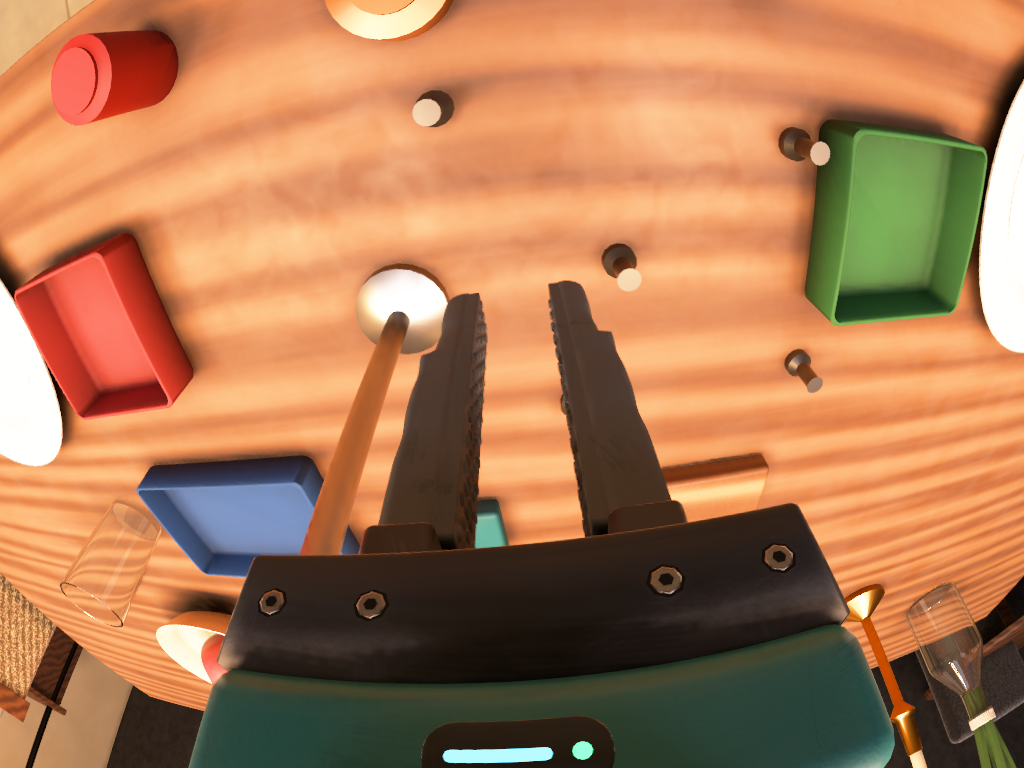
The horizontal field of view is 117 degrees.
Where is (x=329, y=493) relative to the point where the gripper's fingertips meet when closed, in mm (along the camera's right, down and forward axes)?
(-60, 60, -16)

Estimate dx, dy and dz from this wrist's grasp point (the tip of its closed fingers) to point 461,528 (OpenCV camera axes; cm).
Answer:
(-1.0, 5.0, -8.3)

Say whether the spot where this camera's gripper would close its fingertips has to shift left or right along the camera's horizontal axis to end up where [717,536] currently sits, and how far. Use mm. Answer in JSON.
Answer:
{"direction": "right", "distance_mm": 25}

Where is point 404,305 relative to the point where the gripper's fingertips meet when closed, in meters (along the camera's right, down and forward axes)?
(-0.057, -0.016, 0.085)

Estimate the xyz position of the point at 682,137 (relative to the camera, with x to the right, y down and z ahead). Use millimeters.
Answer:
(84, -121, 215)

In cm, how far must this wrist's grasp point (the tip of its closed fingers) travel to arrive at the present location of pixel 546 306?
10.7

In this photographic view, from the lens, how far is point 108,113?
0.500 ft

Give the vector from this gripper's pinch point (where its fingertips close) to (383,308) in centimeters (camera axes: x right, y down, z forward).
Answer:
(-6.9, -1.4, 8.6)

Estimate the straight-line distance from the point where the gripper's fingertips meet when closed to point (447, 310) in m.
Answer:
0.025

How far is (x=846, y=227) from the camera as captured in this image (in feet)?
0.667

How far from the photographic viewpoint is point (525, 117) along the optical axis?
0.693 feet

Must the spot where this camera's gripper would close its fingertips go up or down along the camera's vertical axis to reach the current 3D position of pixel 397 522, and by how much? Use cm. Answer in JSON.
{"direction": "down", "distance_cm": 4.9}

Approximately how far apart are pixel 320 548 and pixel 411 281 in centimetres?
15.4

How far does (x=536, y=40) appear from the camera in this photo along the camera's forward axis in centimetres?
18.9

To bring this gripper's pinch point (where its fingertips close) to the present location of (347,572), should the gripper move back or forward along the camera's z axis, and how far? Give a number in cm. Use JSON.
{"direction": "back", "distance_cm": 10.4}

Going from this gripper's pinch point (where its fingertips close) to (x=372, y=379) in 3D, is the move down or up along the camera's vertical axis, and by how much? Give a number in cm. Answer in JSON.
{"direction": "down", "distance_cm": 2.3}

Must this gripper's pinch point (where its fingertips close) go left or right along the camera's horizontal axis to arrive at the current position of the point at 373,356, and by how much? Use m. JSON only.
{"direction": "left", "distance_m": 0.064}

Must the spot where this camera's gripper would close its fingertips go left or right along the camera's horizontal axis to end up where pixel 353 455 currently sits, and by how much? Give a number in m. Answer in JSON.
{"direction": "left", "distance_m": 0.057}
